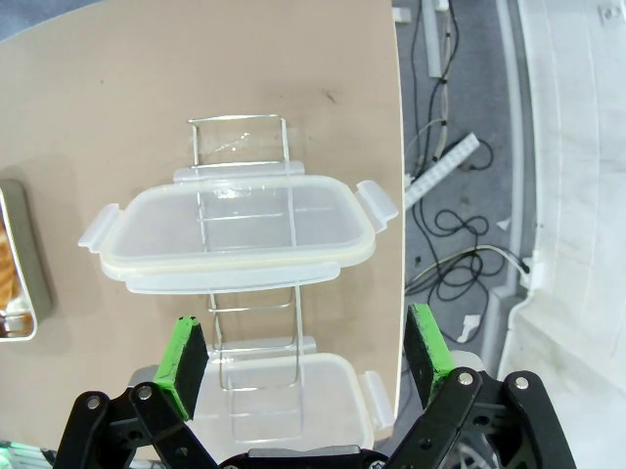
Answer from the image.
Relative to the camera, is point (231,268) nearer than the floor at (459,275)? Yes.
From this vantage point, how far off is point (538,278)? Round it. 133 centimeters.
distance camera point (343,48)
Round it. 33 centimeters.
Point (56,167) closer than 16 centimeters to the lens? No.
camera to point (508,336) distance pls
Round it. 152 centimeters.
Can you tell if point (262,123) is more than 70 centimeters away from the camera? No.
